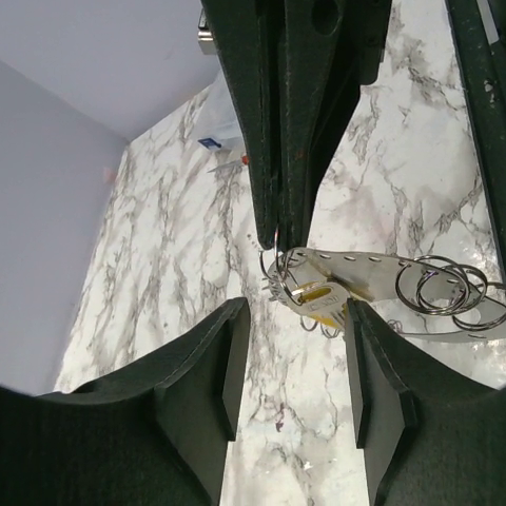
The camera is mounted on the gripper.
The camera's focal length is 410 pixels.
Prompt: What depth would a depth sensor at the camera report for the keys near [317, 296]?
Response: 15.3 cm

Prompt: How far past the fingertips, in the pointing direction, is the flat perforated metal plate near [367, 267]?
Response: 1.1 cm

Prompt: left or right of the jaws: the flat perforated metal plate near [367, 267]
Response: right

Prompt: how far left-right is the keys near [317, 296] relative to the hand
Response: right 0.8 cm

